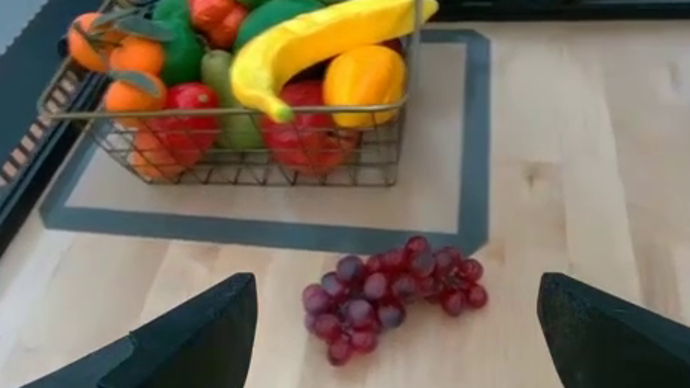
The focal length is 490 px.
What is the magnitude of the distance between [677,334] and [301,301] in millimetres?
318

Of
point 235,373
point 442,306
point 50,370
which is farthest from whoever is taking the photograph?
point 50,370

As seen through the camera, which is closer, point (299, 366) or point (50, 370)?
point (299, 366)

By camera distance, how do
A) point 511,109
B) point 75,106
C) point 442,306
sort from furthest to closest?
point 75,106 > point 511,109 > point 442,306

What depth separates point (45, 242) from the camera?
44.3cm

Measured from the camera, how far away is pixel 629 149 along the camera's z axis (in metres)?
0.415

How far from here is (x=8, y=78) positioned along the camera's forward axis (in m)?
2.131

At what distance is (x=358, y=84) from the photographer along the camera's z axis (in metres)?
0.333

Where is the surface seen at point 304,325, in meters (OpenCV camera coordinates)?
(-0.030, 0.098, 0.360)

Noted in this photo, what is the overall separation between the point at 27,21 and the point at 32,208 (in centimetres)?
245.4

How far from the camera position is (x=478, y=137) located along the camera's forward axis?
1.463 ft

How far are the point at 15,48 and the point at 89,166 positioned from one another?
2259 mm

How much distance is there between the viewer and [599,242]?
36.6 cm

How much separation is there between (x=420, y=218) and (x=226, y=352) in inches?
12.86

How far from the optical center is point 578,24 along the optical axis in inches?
20.48

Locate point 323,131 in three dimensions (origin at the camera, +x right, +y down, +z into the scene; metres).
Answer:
(-0.016, -0.049, 0.389)

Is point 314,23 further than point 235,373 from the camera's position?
Yes

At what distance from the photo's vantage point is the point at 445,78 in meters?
0.499

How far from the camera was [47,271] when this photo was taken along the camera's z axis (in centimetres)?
42.3

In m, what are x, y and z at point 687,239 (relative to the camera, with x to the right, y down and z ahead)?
(0.257, 0.034, 0.357)

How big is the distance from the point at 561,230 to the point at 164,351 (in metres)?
0.364

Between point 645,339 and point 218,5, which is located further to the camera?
point 218,5

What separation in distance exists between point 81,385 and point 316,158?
0.347m
